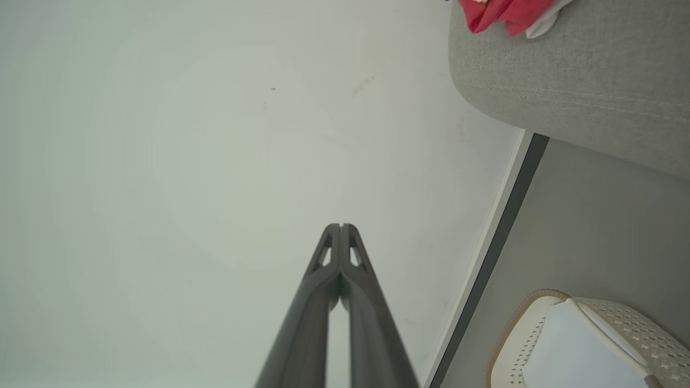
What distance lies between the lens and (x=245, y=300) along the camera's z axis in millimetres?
720

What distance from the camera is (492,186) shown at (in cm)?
60.6

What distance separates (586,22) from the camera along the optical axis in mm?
152

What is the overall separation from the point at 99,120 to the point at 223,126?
0.236 metres

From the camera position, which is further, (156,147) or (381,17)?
(156,147)

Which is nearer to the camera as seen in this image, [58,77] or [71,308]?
[58,77]

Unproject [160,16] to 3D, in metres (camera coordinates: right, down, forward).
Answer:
(-0.303, -0.336, 0.426)

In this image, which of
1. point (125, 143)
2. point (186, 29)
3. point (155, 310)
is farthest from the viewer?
point (155, 310)

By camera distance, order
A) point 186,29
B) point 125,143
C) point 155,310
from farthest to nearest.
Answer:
point 155,310 → point 125,143 → point 186,29

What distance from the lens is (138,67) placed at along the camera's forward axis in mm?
457

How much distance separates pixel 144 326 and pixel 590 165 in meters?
1.143

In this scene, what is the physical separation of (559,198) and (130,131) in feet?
2.895

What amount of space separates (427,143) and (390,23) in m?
0.231

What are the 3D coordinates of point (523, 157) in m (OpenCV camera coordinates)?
(0.403, -0.130, 0.564)

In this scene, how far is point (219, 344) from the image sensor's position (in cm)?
79.1

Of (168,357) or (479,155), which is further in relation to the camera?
(168,357)

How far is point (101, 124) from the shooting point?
1.623 ft

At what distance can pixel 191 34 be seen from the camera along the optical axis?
17.40 inches

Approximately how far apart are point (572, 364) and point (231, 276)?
72.0 centimetres

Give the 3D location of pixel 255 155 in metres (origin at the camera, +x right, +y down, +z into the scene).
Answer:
(-0.178, -0.126, 0.544)

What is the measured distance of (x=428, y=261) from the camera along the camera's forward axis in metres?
0.691

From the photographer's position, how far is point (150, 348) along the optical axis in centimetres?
78.3

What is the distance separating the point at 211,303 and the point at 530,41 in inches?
32.23
